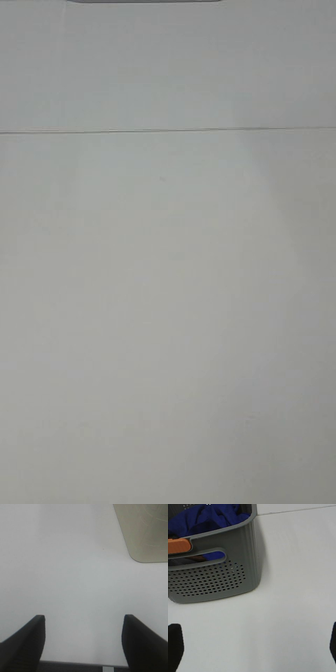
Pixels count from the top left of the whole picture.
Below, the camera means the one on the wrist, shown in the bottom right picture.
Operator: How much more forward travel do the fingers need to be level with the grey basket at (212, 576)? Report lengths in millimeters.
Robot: 272mm
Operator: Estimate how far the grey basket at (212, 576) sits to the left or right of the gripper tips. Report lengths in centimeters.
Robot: 8.9cm left
